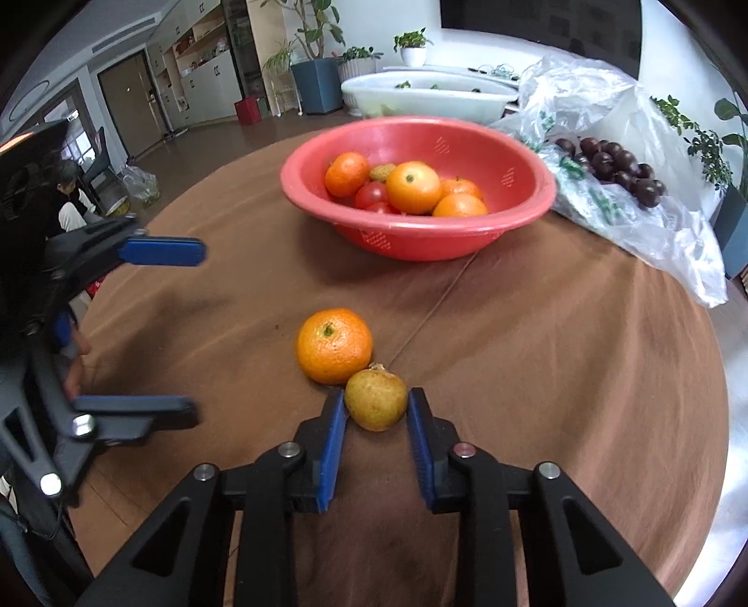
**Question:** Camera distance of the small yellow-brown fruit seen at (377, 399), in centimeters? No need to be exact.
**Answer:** Approximately 12 centimeters

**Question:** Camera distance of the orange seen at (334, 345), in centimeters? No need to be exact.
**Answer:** Approximately 13 centimeters

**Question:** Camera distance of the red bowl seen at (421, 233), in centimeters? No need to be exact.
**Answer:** Approximately 13 centimeters

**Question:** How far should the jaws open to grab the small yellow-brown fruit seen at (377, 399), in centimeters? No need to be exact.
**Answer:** Approximately 3 centimeters

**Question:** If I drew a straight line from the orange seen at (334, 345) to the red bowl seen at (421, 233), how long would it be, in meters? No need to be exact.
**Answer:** Approximately 0.07 meters

